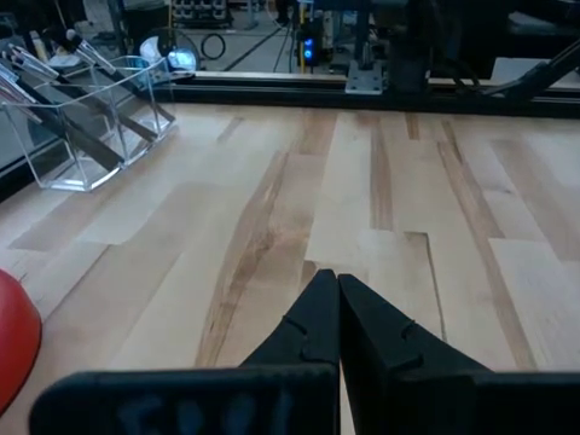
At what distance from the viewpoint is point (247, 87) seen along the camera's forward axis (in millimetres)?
565

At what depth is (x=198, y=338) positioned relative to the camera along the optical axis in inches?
8.49

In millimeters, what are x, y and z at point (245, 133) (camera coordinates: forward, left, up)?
(462, 51, 98)

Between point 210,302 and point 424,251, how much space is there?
14.9cm

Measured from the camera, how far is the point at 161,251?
0.924ft

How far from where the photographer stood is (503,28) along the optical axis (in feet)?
2.357

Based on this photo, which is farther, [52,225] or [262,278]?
[52,225]

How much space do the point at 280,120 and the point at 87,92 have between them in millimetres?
216

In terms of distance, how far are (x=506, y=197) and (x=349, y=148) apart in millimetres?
164

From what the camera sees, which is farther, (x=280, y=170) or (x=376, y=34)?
(x=376, y=34)

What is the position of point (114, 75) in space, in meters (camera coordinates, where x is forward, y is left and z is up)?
(0.423, 0.186, 0.151)

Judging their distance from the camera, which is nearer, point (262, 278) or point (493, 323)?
point (493, 323)

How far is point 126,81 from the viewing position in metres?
0.391

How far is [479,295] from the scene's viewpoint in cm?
23.5

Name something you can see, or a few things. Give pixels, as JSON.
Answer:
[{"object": "clear holder", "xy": [97, 133]}]

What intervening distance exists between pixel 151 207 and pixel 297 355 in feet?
0.965

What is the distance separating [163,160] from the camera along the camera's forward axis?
0.407 m

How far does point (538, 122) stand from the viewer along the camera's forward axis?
46.9 centimetres
